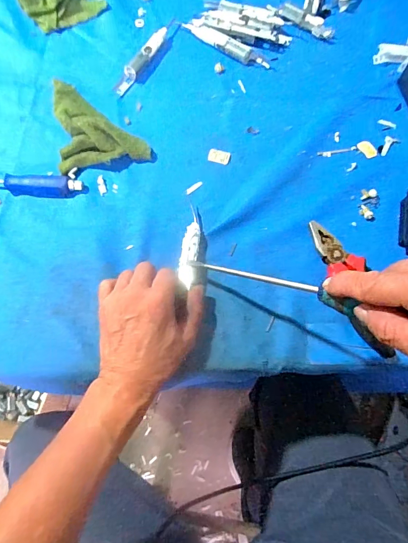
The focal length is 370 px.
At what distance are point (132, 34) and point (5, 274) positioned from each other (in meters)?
0.390

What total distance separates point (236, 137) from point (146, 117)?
0.398ft

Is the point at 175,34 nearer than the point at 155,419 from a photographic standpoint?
Yes

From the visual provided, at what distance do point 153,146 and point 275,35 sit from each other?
9.63 inches

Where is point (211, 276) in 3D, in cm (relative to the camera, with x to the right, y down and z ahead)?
(0.8, 0.5, 40.3)

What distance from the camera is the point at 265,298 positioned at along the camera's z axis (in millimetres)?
399

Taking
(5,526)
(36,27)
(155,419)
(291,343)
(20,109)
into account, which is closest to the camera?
(5,526)

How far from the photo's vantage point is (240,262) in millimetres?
411

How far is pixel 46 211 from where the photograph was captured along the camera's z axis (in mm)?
430

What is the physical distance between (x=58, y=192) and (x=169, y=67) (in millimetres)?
239

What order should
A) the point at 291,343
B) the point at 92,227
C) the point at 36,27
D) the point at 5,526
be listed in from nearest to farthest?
the point at 5,526 → the point at 291,343 → the point at 92,227 → the point at 36,27

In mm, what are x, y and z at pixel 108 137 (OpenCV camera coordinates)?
(-115, -161, 441)

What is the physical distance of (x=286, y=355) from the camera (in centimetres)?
37.4

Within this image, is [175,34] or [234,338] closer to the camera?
[234,338]

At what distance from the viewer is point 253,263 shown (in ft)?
1.351

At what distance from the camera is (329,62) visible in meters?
0.522

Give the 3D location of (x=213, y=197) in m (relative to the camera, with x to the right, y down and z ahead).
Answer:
(0.011, -0.088, 0.440)

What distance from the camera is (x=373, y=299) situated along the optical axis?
0.243 meters

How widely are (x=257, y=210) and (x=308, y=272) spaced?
94 mm

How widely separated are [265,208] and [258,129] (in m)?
0.117

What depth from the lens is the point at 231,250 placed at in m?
0.416

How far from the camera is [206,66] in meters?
0.510

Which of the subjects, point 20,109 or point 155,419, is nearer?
point 20,109
